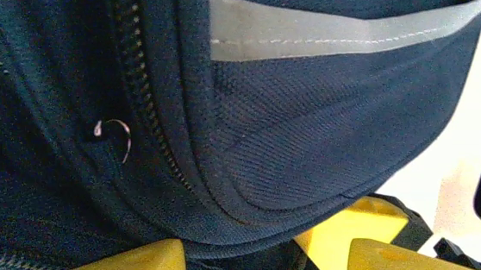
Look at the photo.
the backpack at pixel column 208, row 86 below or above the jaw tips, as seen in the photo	above
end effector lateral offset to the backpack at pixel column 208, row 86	1.2 cm to the left
